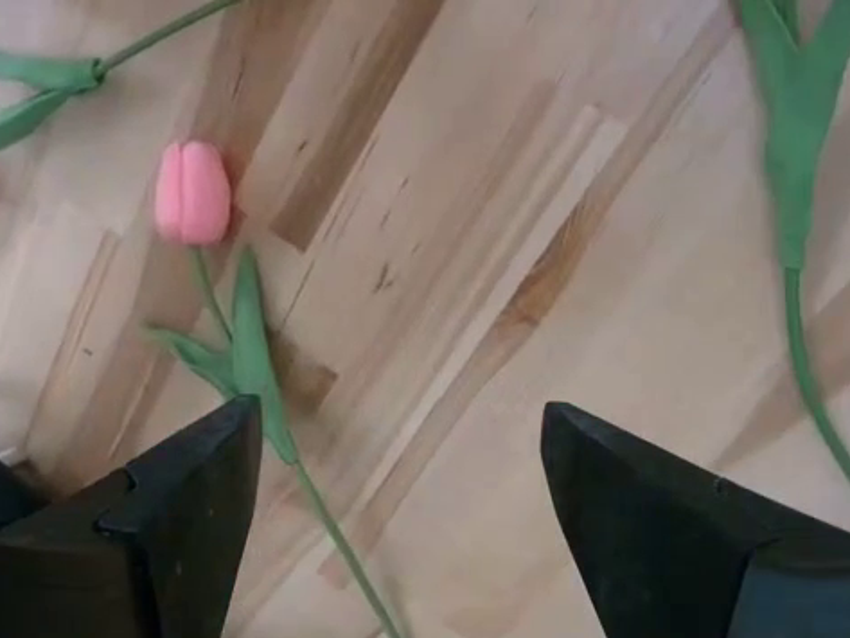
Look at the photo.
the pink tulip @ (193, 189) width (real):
3.2 centimeters.
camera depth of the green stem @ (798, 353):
21.7 centimeters.
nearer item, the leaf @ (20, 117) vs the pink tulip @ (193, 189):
The pink tulip.
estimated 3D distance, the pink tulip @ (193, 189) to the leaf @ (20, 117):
11.4 centimeters.
